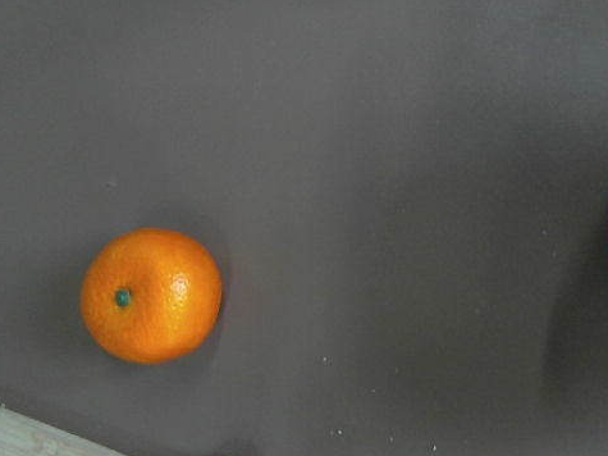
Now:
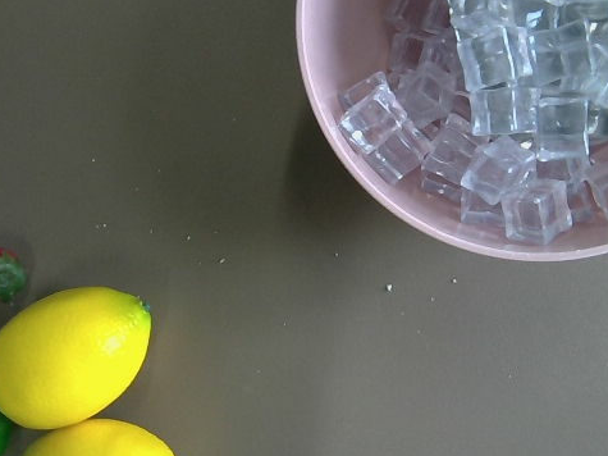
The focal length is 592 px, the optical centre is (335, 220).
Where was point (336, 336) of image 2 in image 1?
out of view
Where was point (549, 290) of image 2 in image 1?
out of view
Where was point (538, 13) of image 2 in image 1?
out of view
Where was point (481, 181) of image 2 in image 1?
out of view
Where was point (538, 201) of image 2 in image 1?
out of view
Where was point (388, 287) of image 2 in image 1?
out of view
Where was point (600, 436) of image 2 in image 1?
out of view
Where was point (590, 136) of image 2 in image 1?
out of view
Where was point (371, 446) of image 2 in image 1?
out of view
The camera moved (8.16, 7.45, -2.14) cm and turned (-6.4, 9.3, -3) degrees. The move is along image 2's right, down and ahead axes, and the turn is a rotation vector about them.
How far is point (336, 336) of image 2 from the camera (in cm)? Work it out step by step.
Same point in image 1: out of view, so can't triangulate
Depth ~ 34.3 cm
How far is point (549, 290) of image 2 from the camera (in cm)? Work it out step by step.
Same point in image 1: out of view, so can't triangulate
Depth ~ 33.5 cm
